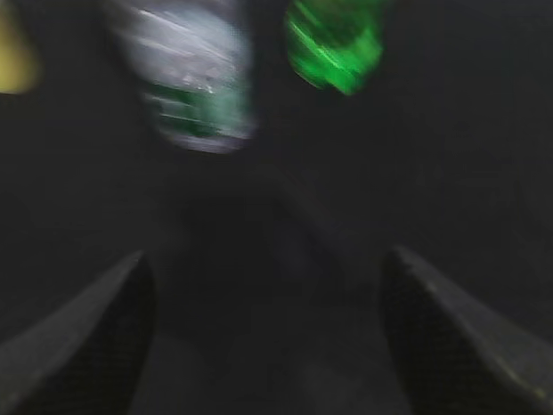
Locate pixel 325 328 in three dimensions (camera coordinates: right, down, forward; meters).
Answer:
(0.034, 0.085, 0.312)

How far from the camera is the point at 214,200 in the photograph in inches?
14.07

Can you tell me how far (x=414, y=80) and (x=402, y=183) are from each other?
10.9 centimetres

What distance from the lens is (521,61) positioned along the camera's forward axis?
40.3 cm

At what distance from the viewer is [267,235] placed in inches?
13.47

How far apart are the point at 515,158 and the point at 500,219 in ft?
0.192

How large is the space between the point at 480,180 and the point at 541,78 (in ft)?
0.413

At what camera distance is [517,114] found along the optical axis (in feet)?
1.244

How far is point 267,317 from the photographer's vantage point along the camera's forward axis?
0.317m

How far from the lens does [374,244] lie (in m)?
0.335

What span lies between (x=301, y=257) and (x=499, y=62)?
10.38 inches

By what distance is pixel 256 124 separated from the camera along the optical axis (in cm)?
38.7

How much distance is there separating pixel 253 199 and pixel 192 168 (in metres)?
0.061

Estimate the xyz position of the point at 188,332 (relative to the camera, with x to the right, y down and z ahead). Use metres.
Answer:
(-0.063, 0.089, 0.318)

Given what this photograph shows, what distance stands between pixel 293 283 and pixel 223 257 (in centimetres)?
5.7

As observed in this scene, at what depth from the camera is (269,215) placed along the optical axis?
34.9 cm

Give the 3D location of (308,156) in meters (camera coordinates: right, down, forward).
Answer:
(0.027, -0.044, 0.371)

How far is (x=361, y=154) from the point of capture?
0.370 metres
